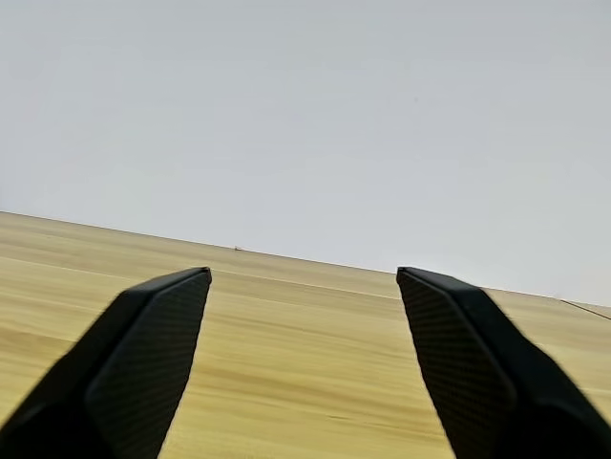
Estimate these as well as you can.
> Find the real distance, not the image one, between point (x=285, y=245) and point (x=236, y=140). I need it in centimeters. Roughly is fine. Return JSON.
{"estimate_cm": 25}
> Depth of point (x=385, y=266) from the viewer, in centimeters? Roughly is fine. Return JSON.
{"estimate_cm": 67}
> Is point (x=285, y=245) less than 50 centimeters from the camera? Return JSON.
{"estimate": false}
> What's the z-distance of point (x=192, y=34) from the camera, in centimeters? Roughly is fine. Return JSON.
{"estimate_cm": 57}
> camera to point (x=490, y=75) distance pls
I need it in centimeters. Roughly is fine. Return JSON.
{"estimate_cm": 55}
> How far into the scene is point (x=236, y=140), counting from the camera, in centimeters? Roughly is fine. Return JSON.
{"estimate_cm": 62}
